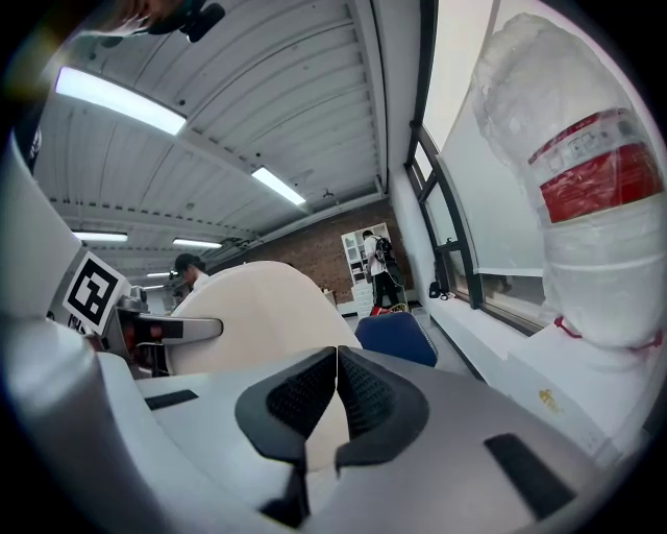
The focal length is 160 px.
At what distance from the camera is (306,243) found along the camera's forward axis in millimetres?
4247

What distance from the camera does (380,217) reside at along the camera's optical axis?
12.293 feet

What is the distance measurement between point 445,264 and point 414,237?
0.673 metres

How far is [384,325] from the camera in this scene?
30.76 inches

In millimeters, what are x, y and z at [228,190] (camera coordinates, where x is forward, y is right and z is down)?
(2352, -1959, -1410)

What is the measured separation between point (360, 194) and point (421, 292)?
285.2cm

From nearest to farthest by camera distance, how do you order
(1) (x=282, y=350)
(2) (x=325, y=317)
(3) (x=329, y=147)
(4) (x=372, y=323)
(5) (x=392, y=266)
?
(1) (x=282, y=350) < (2) (x=325, y=317) < (4) (x=372, y=323) < (3) (x=329, y=147) < (5) (x=392, y=266)

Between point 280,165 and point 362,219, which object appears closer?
point 280,165

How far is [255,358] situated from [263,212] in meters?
4.046

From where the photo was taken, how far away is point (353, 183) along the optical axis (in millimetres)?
3344

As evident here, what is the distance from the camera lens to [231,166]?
164.4 cm

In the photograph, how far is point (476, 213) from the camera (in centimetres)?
114.3

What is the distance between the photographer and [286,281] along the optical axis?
0.790 ft

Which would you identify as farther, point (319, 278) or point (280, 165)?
point (319, 278)

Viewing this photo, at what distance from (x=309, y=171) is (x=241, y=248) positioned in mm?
3390

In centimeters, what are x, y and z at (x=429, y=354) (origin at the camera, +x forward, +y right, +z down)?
(60.5, 41.6, 38.6)

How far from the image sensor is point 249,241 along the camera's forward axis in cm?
446.9
